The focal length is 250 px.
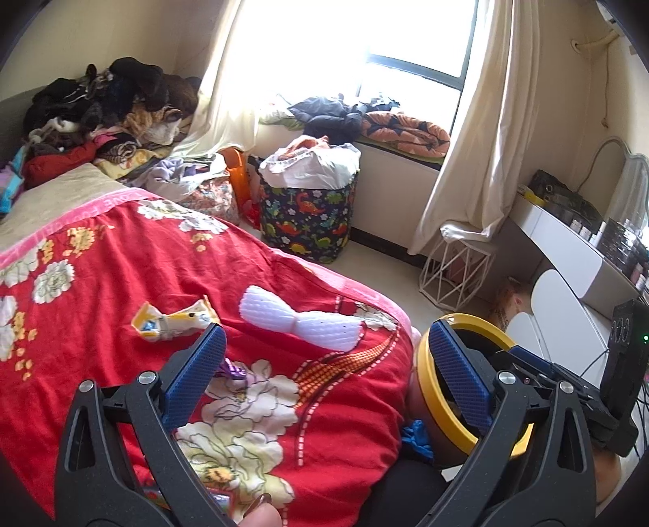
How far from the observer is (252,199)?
5.438 feet

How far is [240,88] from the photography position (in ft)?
4.45

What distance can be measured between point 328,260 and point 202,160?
3.156 ft

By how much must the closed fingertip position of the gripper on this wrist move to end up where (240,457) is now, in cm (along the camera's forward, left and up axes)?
(3.3, 7.6, -14.7)

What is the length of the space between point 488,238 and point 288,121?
1.41m

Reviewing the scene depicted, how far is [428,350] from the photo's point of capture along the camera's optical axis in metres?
0.29

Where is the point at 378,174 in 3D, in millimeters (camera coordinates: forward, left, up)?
(1421, -326, 507)

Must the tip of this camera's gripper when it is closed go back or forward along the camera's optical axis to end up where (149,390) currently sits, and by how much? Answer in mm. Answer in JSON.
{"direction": "back", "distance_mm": 74}

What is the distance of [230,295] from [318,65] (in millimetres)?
2160

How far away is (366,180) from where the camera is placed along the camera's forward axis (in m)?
1.46

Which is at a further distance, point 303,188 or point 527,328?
point 303,188

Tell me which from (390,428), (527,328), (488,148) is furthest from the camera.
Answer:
(488,148)

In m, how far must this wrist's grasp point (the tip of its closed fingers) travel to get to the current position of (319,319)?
0.16

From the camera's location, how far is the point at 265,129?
1.55 m

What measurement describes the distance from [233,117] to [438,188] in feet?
4.55

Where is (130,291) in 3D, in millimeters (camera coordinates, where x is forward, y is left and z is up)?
(265, 266, -46)

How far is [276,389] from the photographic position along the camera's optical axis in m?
0.24

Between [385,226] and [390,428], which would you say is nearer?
[390,428]

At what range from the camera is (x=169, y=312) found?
272 millimetres

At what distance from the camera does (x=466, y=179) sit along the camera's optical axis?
43.82 inches

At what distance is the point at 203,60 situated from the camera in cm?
131.9

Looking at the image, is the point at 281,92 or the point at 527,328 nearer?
the point at 527,328

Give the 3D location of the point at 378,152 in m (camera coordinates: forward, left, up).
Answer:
(1.368, -0.322, 0.628)

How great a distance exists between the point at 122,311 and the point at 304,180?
0.98 m

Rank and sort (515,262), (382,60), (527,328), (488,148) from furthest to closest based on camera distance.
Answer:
(382,60) > (515,262) > (488,148) > (527,328)

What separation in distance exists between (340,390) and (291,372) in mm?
60

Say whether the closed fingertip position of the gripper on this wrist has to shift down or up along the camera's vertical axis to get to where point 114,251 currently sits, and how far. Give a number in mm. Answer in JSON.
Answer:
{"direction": "up", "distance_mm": 47}
